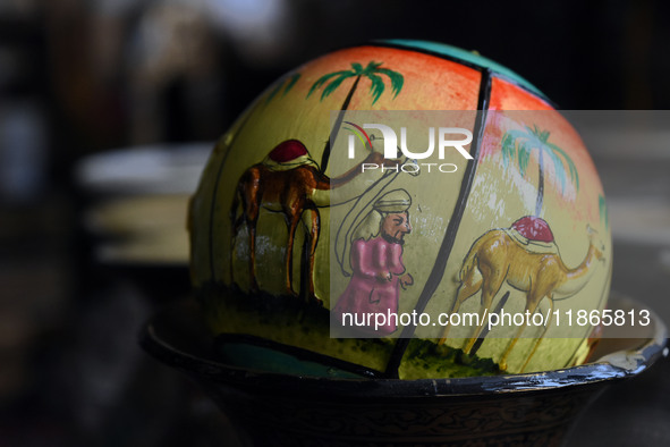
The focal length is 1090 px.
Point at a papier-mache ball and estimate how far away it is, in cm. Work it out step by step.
Location: (400, 224)
Endpoints: (189, 220), (608, 224)
Apparent size = √((608 − 189)² + (224 − 220)²) = 419 px
Actual size ≈ 9.8 cm
Depth = focal length × actual size / apparent size = 1090 × 9.8 / 419 = 25.5 cm
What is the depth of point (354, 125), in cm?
25.6
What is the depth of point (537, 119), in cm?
26.8
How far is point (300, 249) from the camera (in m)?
0.25
